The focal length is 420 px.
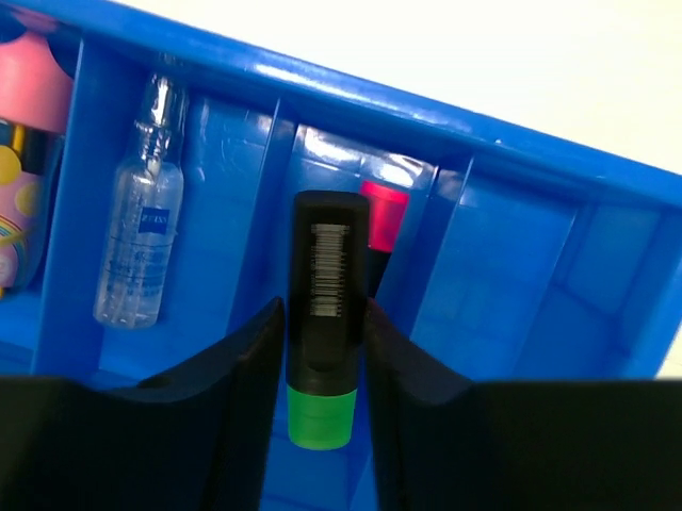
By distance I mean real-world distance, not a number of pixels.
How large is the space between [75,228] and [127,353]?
0.093 metres

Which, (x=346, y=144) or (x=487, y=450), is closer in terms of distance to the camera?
(x=487, y=450)

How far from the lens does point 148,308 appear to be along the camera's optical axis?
0.225 meters

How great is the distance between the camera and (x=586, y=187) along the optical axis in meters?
0.172

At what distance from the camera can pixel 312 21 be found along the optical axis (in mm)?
214

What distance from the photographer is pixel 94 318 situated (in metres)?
0.230

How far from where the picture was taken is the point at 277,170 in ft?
0.682

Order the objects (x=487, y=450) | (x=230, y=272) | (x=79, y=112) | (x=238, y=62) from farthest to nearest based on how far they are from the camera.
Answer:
1. (x=230, y=272)
2. (x=79, y=112)
3. (x=238, y=62)
4. (x=487, y=450)

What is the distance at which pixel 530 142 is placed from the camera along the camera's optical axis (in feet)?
0.476

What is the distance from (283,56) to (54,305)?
0.156 metres

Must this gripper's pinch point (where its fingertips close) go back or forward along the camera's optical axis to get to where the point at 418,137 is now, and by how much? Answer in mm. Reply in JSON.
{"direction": "forward", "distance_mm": 21}

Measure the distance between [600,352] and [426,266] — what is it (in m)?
0.085

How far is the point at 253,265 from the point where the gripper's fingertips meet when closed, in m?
0.077

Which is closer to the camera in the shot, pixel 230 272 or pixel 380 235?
pixel 380 235

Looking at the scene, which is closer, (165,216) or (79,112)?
(79,112)

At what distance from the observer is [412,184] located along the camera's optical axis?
0.749ft

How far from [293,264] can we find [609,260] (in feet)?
0.495

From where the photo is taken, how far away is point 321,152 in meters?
0.225

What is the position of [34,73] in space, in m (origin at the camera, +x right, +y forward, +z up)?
(-0.141, 0.190, 0.087)

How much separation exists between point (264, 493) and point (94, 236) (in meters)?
0.152

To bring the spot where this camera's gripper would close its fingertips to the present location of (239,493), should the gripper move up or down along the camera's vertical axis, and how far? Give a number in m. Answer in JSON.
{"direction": "down", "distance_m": 0.033}

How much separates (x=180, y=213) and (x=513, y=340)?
0.206 meters

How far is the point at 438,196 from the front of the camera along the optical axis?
0.695 ft

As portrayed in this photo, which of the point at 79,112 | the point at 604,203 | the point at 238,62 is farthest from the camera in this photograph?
the point at 604,203

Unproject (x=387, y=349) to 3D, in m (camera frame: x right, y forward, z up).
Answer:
(0.011, 0.098, -0.021)

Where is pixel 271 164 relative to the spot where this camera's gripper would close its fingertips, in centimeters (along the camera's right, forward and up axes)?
(-2.6, 4.2, 6.1)

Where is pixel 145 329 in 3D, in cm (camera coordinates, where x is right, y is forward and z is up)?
(-11.7, 24.9, -4.1)
